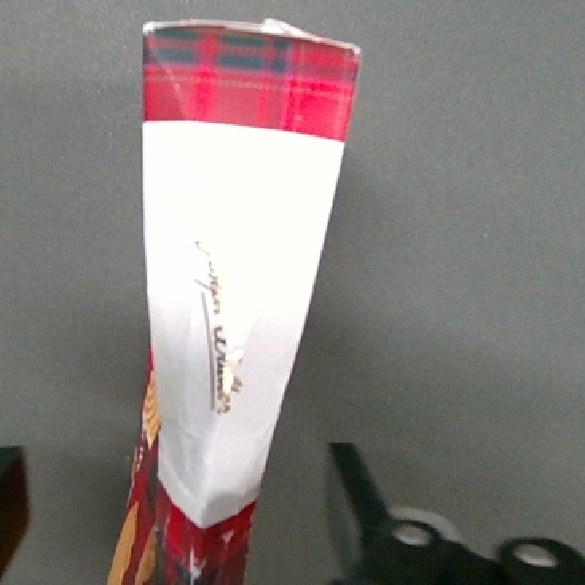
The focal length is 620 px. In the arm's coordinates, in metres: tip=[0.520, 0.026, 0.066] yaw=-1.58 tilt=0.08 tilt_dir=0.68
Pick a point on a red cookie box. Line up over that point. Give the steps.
Red cookie box: at (236, 286)
Spot straight below the gripper: (170, 459)
Gap right in the image ≈ 0.019 m
Gap up in the image ≈ 0.053 m
Image right, in the arm's axes = (cos(yaw), sin(yaw)) = (cos(-1.58), sin(-1.58)) = (-0.009, -1.000)
Image up, in the arm's axes = (-sin(yaw), cos(yaw)) = (1.000, -0.009)
Move = gap right × image right + gap up × image up = 0.019 × (-0.009, -1.000) + 0.053 × (1.000, -0.009) = (0.053, -0.019) m
Goal = tip + move = (0.520, 0.026) + (0.053, -0.019) = (0.573, 0.007) m
Distance to move = √(0.053² + (-0.019)²) = 0.056 m
Lined up before moving (within 0.02 m)? 0.056 ≥ 0.02, so no
